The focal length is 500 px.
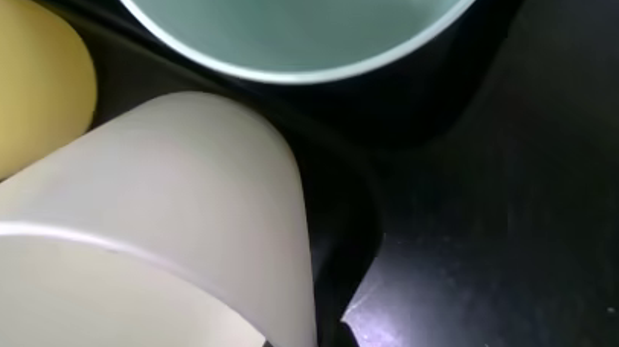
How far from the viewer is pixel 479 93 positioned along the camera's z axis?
0.551 feet

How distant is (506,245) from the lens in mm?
173

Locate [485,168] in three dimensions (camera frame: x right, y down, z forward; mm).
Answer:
(60, -2, 171)

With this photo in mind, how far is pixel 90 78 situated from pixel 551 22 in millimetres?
157

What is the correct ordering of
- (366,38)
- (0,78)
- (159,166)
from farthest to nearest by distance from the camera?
(366,38)
(0,78)
(159,166)

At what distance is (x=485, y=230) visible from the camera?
0.17 metres

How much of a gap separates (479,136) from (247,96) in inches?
3.20

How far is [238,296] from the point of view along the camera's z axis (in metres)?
0.08

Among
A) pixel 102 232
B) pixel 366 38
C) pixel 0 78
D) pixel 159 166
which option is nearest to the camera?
pixel 102 232

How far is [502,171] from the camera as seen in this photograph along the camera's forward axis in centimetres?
17.0

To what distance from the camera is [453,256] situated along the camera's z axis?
0.576 ft

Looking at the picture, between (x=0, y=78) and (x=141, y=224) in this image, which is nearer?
(x=141, y=224)

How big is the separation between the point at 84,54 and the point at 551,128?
0.16 metres

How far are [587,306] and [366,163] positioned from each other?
0.09 m

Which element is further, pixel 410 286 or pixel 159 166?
pixel 410 286

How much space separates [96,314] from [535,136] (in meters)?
0.15

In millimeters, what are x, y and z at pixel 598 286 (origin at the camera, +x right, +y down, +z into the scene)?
(99, 39, 171)

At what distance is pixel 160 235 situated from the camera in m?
0.08

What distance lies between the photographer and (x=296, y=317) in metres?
0.09

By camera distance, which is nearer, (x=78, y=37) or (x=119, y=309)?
(x=119, y=309)

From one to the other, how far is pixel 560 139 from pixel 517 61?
0.098 feet

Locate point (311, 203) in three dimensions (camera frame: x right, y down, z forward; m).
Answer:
(0.001, 0.011, 0.179)

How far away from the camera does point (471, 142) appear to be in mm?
170
